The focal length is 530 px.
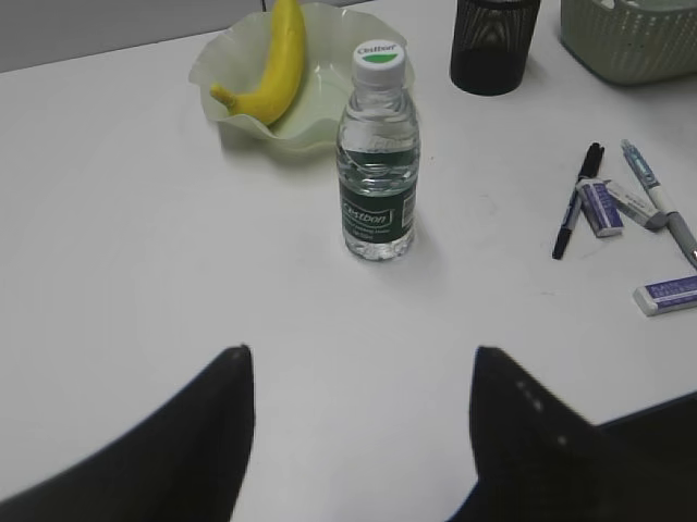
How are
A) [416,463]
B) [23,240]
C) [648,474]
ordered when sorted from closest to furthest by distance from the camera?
[648,474] < [416,463] < [23,240]

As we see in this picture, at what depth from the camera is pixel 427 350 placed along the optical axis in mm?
380

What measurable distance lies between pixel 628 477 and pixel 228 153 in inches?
19.16

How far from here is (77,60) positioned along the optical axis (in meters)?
0.63

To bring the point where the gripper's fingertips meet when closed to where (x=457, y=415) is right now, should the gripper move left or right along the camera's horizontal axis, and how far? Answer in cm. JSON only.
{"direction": "right", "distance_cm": 6.8}

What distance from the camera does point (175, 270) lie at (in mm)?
433

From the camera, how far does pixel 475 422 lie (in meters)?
0.11

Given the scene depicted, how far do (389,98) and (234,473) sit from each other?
261 millimetres

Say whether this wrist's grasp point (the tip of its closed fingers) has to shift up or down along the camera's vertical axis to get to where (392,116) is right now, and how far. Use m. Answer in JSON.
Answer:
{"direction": "up", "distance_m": 0.112}

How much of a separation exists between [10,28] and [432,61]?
0.47 meters

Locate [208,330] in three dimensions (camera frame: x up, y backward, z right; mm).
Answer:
(-66, -398, -104)

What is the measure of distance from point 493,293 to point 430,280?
0.05 metres

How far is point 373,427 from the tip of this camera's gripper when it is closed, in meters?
0.24

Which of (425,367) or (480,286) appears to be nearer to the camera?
(425,367)

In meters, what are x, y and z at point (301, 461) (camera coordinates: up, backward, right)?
(-0.138, -0.337, -0.030)

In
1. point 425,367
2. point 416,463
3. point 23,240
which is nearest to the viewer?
point 416,463

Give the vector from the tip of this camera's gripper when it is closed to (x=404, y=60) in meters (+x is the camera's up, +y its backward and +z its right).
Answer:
(0.141, -0.194, 0.030)

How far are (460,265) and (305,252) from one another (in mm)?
125

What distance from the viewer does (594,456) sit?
76mm

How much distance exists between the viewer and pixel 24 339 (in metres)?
0.40

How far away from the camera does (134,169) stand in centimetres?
51.0

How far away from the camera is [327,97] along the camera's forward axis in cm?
56.4

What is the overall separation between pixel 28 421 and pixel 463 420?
28.8cm

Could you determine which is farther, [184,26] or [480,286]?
[184,26]

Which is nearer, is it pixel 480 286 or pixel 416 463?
pixel 416 463

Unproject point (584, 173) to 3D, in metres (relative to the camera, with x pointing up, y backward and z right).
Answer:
(0.059, -0.470, 0.205)

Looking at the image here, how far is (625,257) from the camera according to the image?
422mm
